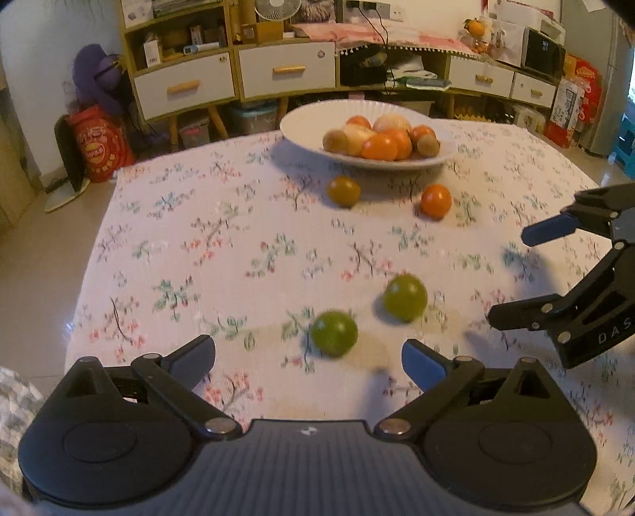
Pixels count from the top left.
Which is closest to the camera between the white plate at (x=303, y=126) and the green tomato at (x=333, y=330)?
the green tomato
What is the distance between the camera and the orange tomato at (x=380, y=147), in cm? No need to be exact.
around 27 cm
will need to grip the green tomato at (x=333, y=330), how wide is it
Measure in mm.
around 26 mm
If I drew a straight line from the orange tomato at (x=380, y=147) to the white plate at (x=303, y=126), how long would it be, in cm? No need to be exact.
around 12 cm
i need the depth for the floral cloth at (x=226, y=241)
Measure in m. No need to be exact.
around 0.25 m
